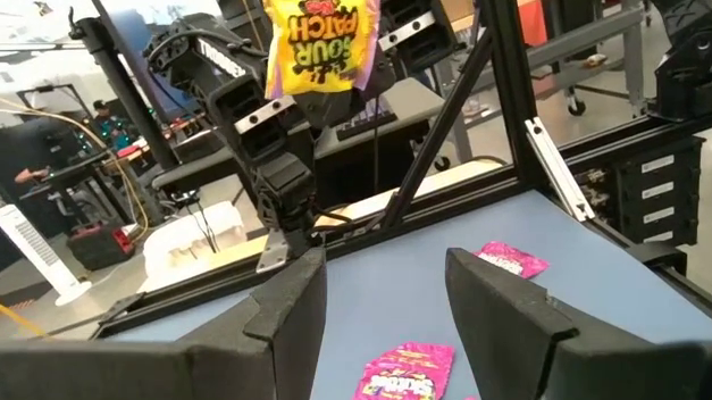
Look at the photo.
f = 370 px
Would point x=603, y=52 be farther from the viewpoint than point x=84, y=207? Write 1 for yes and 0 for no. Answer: 0
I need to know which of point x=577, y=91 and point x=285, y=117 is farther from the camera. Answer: Point x=577, y=91.
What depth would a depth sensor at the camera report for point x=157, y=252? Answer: 1.7 m.
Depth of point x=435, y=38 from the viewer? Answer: 0.3 m.
